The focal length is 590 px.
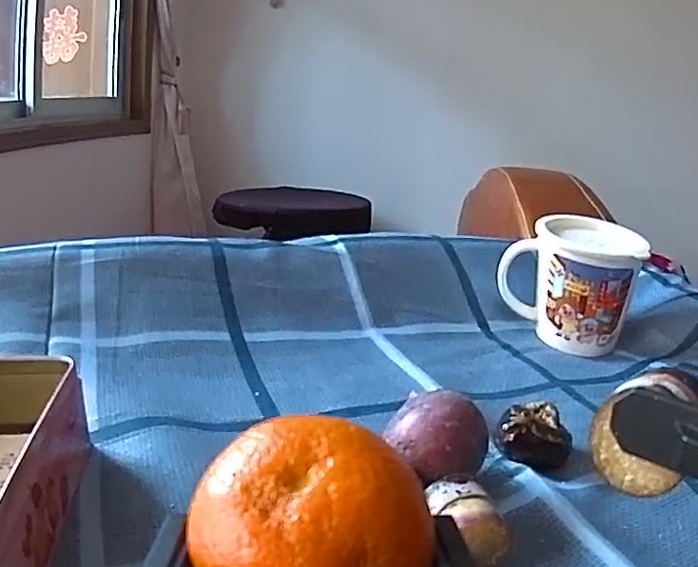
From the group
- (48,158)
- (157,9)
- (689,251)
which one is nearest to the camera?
(48,158)

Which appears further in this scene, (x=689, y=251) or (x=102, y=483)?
(x=689, y=251)

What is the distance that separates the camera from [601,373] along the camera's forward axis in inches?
16.57

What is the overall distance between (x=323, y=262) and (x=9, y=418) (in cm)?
28.0

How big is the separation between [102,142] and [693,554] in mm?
2166

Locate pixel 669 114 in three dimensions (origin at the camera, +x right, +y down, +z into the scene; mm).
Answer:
(1467, -829, 2315)

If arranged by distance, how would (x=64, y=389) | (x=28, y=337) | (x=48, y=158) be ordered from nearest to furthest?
(x=64, y=389) → (x=28, y=337) → (x=48, y=158)

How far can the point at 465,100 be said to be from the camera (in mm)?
2438

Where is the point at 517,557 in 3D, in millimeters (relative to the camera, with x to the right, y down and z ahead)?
(73, 112, 218)

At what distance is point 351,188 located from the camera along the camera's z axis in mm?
2598

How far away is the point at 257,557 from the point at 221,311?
342 millimetres

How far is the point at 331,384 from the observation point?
1.181 feet

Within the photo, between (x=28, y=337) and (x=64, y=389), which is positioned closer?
(x=64, y=389)

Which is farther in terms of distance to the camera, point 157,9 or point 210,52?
point 210,52

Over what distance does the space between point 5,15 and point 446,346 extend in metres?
1.794

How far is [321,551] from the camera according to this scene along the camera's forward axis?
85 mm

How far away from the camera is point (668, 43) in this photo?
7.320ft

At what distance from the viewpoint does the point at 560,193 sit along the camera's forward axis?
1449 millimetres

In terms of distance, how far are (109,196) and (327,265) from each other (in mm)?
1857

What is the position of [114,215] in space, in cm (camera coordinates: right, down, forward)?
(-89.8, -28.7, 212.4)

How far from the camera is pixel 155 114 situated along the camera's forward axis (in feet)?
7.590

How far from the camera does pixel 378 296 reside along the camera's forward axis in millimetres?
470

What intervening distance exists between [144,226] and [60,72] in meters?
0.772
